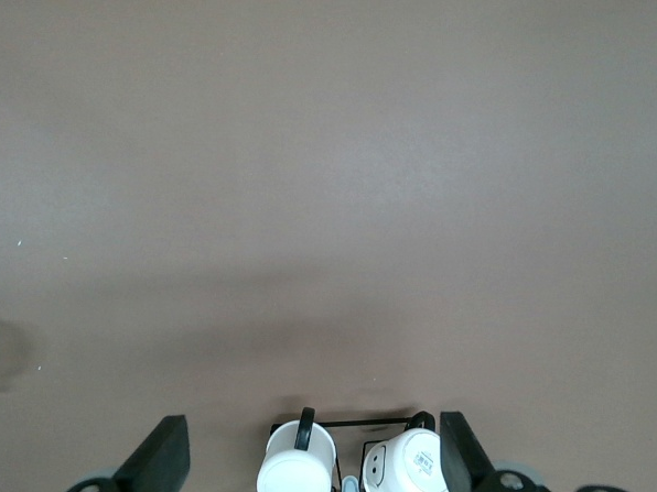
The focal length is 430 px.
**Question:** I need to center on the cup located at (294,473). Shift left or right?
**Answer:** Left.

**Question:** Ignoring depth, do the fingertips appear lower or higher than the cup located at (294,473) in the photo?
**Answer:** Higher.

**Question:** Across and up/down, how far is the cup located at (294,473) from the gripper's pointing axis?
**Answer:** Left 0.041 metres; down 0.210 metres.

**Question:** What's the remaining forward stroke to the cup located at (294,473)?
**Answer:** Approximately 0.292 metres.

